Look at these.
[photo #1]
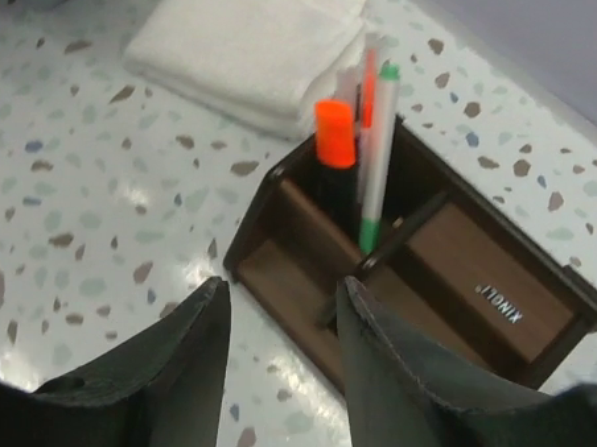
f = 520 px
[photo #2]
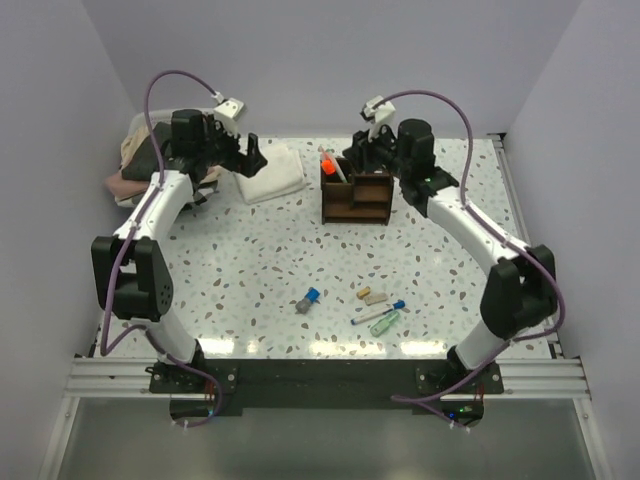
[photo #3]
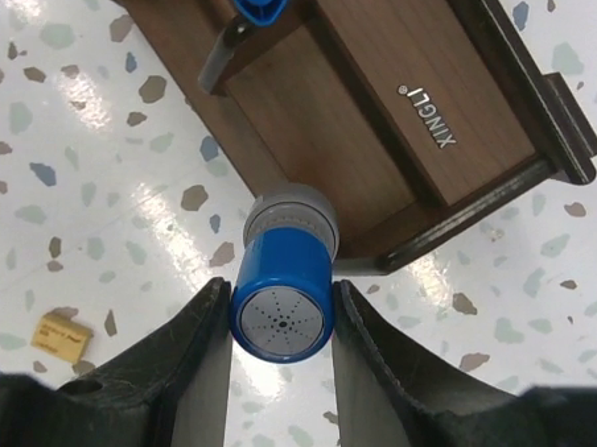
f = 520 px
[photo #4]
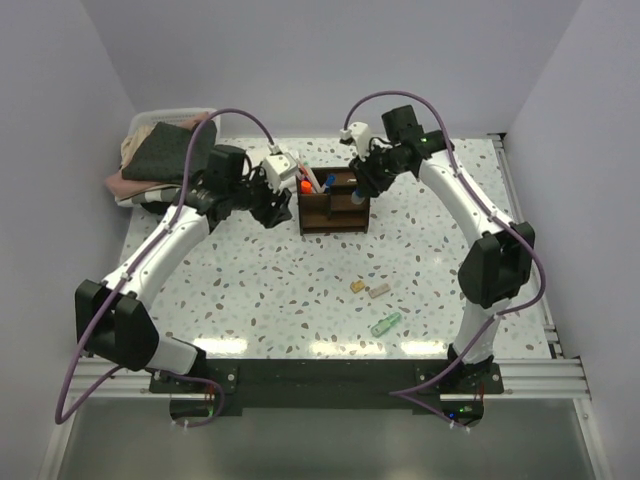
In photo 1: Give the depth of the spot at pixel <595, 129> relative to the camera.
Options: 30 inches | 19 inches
19 inches
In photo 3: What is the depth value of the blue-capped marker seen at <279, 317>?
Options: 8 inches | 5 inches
5 inches
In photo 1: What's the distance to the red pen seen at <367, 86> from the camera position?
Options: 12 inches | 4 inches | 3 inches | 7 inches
12 inches
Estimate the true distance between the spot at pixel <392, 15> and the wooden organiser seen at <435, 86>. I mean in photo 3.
1 inch
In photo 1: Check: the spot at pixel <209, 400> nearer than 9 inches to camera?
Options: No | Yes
Yes
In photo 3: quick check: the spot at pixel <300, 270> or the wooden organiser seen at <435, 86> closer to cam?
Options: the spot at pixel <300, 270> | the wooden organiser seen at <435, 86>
the spot at pixel <300, 270>
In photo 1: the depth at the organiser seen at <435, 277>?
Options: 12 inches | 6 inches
12 inches
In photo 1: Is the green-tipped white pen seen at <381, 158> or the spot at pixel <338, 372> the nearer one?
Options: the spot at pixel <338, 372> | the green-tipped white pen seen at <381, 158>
the green-tipped white pen seen at <381, 158>
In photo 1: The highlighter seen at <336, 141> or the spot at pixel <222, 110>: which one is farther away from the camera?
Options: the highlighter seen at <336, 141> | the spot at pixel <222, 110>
the spot at pixel <222, 110>
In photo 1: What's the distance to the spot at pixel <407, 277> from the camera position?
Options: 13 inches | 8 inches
13 inches
